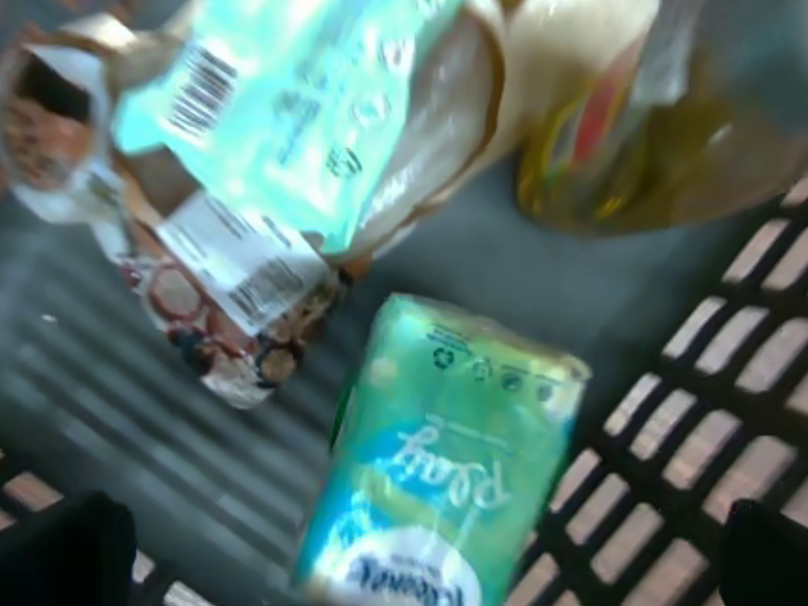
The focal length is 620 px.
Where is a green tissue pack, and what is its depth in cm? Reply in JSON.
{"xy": [436, 466], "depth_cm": 13.4}
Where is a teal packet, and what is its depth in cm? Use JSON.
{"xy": [311, 80], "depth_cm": 17.7}
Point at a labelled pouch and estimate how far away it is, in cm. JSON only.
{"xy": [218, 298], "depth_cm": 21.7}
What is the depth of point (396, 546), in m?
0.137
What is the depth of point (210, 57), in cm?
17.5
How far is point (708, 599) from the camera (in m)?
0.150
